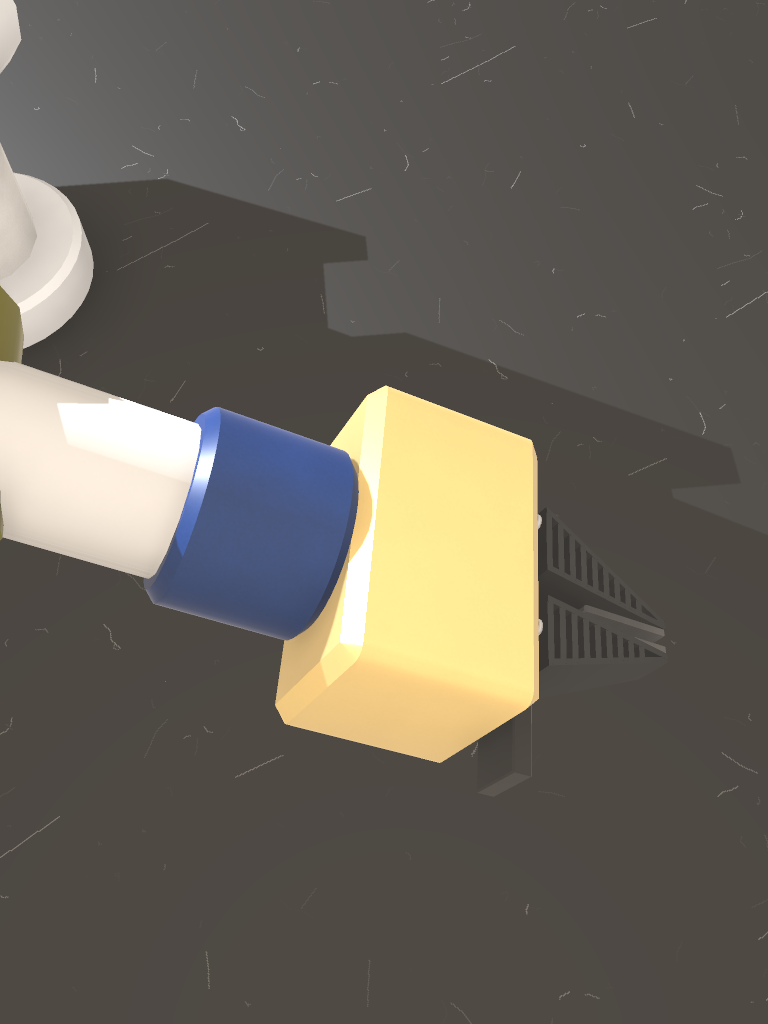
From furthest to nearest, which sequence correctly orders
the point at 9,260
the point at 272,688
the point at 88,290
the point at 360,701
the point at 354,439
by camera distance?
the point at 88,290 > the point at 9,260 > the point at 272,688 > the point at 354,439 > the point at 360,701

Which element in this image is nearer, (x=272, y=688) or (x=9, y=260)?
(x=272, y=688)

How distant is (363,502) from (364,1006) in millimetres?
280

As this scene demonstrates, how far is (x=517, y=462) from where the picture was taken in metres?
0.30

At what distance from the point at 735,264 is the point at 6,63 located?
1.415 ft

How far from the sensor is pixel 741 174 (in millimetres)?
676

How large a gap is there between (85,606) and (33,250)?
0.717 feet

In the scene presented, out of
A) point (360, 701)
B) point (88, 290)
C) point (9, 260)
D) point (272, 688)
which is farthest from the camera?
point (88, 290)

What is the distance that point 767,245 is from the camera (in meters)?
0.65

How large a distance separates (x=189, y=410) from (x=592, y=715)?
0.28 m

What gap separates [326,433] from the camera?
58.6cm

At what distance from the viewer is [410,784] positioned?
49.3 centimetres

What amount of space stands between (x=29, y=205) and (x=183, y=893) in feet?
1.33

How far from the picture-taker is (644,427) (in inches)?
23.05

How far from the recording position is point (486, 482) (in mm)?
288

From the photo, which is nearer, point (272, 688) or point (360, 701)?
point (360, 701)

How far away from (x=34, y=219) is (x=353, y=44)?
0.27 meters

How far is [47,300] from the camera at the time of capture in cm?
59.6

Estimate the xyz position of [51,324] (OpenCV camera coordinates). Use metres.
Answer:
(-0.195, -0.110, 0.611)

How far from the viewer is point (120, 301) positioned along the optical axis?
63.2 centimetres

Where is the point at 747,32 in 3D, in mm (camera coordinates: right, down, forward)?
(259, -342, 741)

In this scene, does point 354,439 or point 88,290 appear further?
point 88,290

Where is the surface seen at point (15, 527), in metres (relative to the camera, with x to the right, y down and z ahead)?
(-0.088, 0.004, 0.249)
